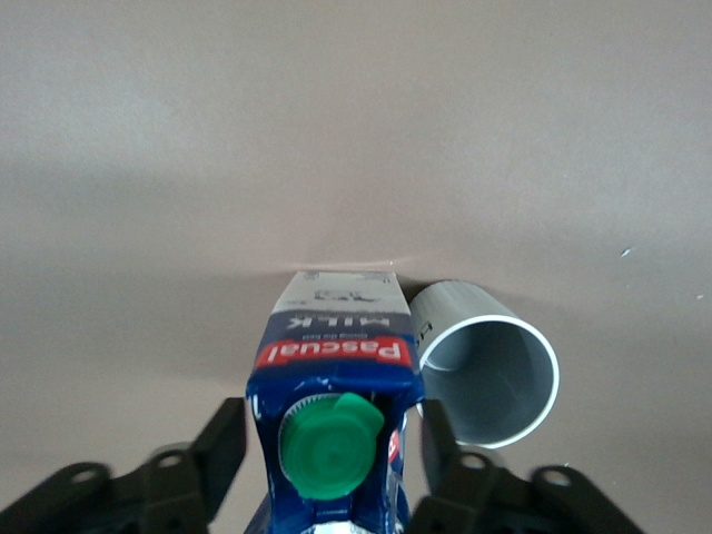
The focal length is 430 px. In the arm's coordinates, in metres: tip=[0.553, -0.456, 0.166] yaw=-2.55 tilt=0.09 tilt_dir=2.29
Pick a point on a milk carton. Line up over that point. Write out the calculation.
Milk carton: at (333, 389)
Where the gripper would land: (332, 434)
Gap right in the image ≈ 0.001 m
Gap up in the image ≈ 0.025 m
Image right, in the arm's axes = (cos(yaw), sin(yaw)) = (cos(-2.55), sin(-2.55)) = (-0.830, -0.558)
Image up, in the arm's axes = (-sin(yaw), cos(yaw)) = (0.558, -0.830)
Move = gap right × image right + gap up × image up = 0.001 × (-0.830, -0.558) + 0.025 × (0.558, -0.830) = (0.013, -0.021) m
Goal = tip + move = (0.553, -0.456) + (0.013, -0.021) = (0.566, -0.477) m
Distance to move = √(0.013² + (-0.021)²) = 0.025 m
Lined up already (within 0.02 m)? 0.025 ≥ 0.02, so no
